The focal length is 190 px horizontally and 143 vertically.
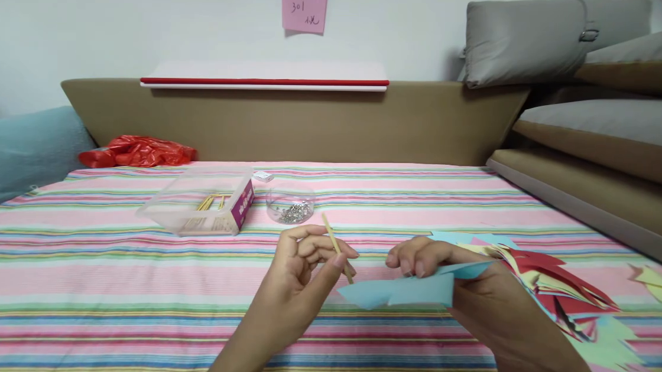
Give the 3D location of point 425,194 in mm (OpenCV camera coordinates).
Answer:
(269, 30, 574)

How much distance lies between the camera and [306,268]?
0.666 feet

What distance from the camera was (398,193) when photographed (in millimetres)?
566

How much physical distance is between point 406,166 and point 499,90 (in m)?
0.412

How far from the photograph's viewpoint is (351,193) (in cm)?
55.0

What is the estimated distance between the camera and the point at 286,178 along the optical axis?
1.962 feet

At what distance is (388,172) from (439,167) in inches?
8.54

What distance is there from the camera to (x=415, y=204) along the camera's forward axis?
52.6cm

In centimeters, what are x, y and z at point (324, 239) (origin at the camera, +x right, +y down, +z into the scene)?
(-0.7, 7.3, 19.9)

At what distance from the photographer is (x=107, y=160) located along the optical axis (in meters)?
0.617

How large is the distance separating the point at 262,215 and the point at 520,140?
38.48 inches

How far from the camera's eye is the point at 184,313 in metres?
0.269

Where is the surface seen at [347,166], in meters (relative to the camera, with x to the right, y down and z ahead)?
(0.059, -0.094, 0.682)

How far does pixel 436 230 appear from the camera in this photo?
452mm

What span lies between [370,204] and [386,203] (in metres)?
0.044

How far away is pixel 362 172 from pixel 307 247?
1.650 ft

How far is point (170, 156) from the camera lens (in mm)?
648
